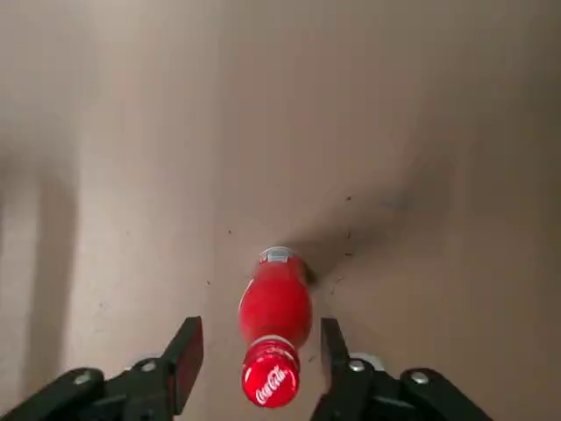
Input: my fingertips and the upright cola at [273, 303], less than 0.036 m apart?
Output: No.
